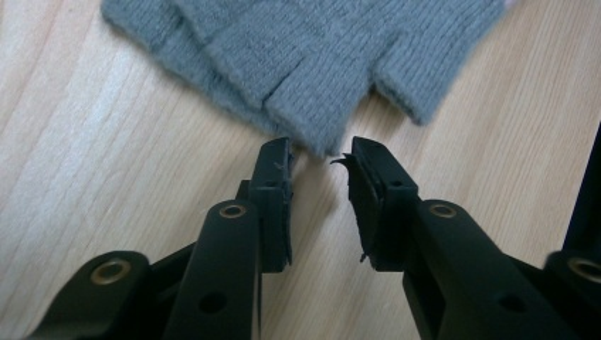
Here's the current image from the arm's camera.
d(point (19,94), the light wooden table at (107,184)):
0.039 meters.
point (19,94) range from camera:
0.097 meters.
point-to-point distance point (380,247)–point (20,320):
0.110 meters.
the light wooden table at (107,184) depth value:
0.101 meters.
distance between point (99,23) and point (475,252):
0.130 meters.
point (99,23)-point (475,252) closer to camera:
Point (475,252).
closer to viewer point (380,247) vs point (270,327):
Point (380,247).
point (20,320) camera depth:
0.093 meters.
